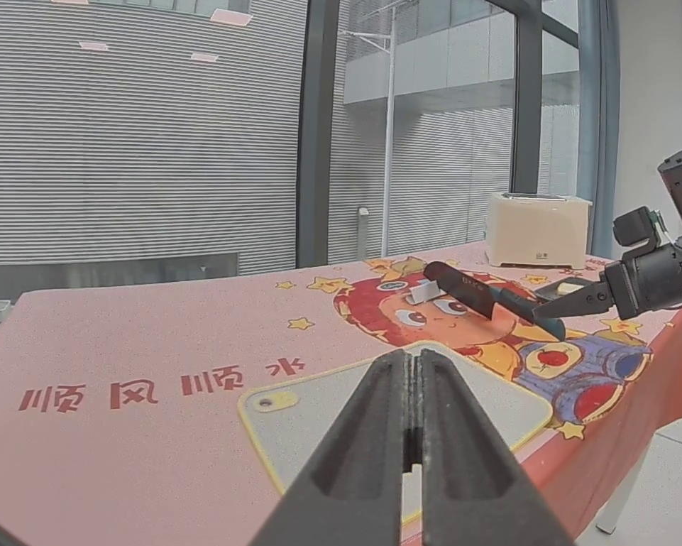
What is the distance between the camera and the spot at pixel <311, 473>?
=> roughly 6.5 cm
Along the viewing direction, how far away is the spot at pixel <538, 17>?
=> roughly 170.5 cm
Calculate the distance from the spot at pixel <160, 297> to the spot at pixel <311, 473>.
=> roughly 61.4 cm
